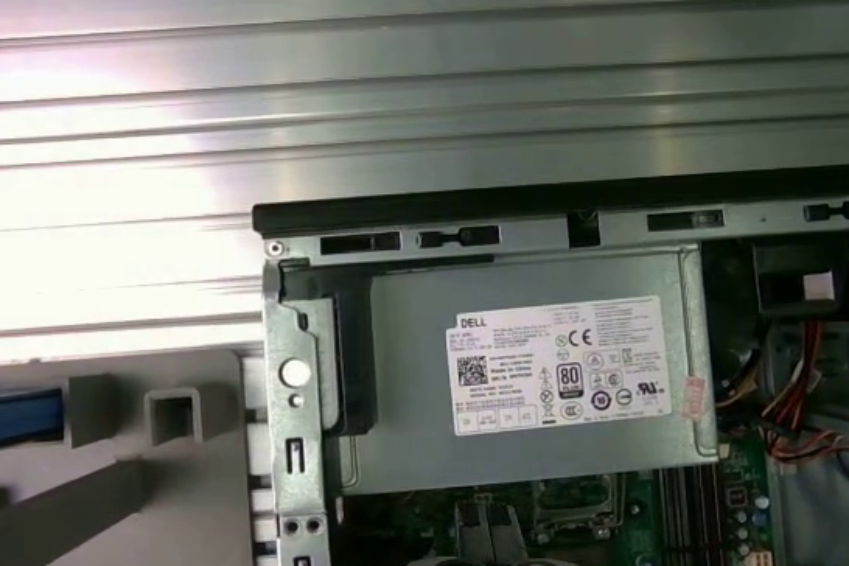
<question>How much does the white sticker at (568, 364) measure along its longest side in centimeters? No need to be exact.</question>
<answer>Approximately 8 centimetres.</answer>
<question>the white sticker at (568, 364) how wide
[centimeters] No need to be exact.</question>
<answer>Approximately 4 centimetres.</answer>
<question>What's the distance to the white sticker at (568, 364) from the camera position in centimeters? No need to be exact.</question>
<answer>Approximately 22 centimetres.</answer>
